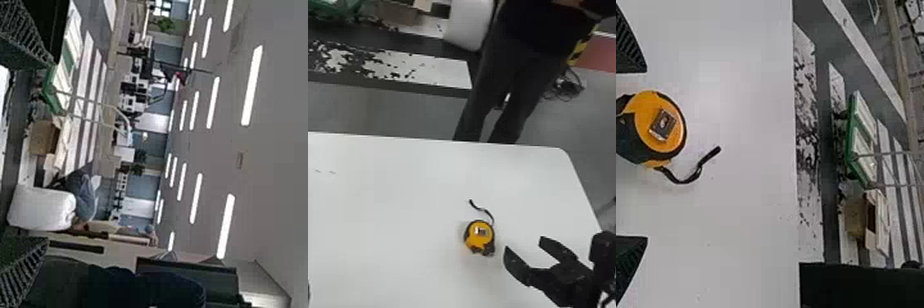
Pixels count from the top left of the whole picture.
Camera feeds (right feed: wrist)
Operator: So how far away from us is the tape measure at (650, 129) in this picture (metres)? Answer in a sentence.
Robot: In this image, the depth of the tape measure at (650, 129) is roughly 0.265 metres.
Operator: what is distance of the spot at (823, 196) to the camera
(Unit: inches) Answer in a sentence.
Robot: The range from the camera to the spot at (823, 196) is 92.9 inches.
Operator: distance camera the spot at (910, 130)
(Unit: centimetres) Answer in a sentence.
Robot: The spot at (910, 130) sits 634.5 centimetres from the camera.
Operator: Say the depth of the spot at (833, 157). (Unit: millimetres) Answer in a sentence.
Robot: The distance between the lens and the spot at (833, 157) is 2710 millimetres.
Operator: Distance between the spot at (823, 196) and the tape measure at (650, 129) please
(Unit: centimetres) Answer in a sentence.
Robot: The segment joining the spot at (823, 196) and the tape measure at (650, 129) has a length of 220.1 centimetres.
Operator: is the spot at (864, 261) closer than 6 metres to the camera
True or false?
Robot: True.
